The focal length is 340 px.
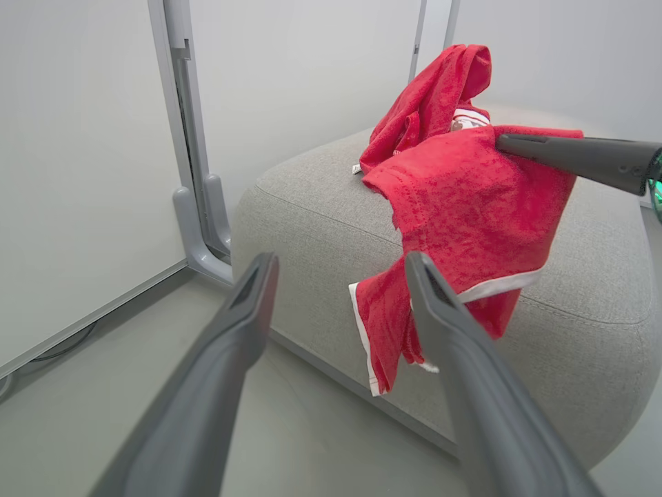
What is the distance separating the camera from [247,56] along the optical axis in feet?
2.319

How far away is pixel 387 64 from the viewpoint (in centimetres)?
120.8

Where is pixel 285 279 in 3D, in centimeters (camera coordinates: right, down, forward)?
(-6.3, 4.3, 47.8)

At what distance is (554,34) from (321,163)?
1088 mm

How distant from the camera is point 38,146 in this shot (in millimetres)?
468

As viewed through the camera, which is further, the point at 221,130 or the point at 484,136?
the point at 221,130

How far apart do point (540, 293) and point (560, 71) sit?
1.150 metres

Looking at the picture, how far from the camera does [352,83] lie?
107.2cm

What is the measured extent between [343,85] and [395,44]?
361 millimetres

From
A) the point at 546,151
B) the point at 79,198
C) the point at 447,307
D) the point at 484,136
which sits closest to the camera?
the point at 447,307

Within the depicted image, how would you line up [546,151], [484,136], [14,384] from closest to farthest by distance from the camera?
[546,151] < [484,136] < [14,384]

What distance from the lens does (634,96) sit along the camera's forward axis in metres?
0.951

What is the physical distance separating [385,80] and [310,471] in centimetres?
124.3

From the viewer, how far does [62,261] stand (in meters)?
0.550

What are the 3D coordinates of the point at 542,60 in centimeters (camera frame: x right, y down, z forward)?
(73.1, -65.3, 108.6)

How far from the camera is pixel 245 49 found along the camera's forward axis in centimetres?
69.3

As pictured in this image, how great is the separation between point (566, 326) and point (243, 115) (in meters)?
0.723

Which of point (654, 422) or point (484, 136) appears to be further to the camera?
point (654, 422)

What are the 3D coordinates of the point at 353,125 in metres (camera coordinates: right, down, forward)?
(0.078, -0.433, 1.168)

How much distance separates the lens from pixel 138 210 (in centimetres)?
62.9

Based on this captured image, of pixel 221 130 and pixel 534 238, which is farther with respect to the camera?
pixel 221 130

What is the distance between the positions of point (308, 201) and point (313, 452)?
0.374 metres

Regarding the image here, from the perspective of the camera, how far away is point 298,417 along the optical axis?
55.7 centimetres
